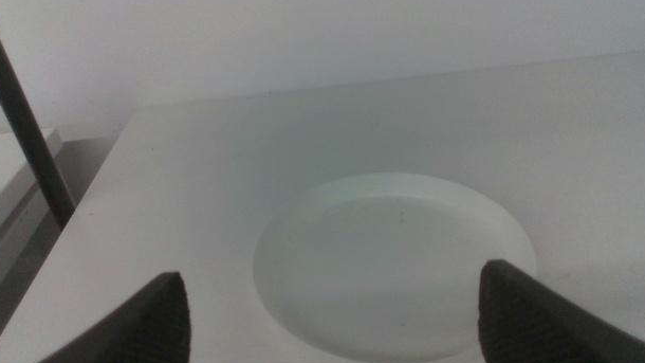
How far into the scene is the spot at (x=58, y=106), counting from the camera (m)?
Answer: Looks like 0.616 m.
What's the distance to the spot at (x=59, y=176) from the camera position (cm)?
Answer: 41.2 cm.
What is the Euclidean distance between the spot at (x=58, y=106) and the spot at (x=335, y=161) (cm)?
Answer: Around 38.5 cm, point to point.
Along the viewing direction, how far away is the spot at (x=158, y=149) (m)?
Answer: The camera is 0.541 m from the spot at (x=158, y=149).
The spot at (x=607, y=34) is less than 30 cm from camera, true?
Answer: nope
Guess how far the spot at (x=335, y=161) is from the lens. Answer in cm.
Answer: 47.8 cm.
